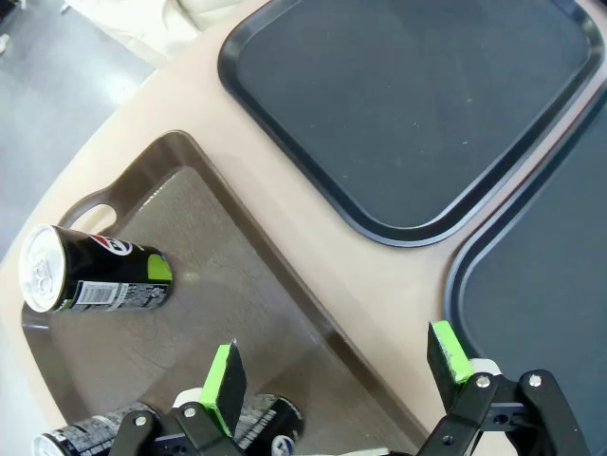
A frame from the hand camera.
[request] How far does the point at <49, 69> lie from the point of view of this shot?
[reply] approximately 1232 mm
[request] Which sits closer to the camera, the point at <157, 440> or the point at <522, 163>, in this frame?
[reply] the point at <157, 440>
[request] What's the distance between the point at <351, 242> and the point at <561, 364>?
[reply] approximately 197 mm
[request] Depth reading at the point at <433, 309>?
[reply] approximately 229 mm
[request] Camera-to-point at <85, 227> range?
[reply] approximately 292 mm
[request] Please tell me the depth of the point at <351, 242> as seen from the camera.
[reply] approximately 246 mm
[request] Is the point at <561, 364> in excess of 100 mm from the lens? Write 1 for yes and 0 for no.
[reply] 1
